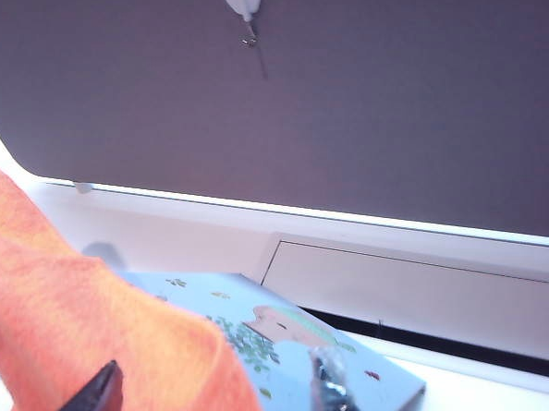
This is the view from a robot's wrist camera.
The small hook at (242,1) is located 31.0 cm from the end effector's fingertips.
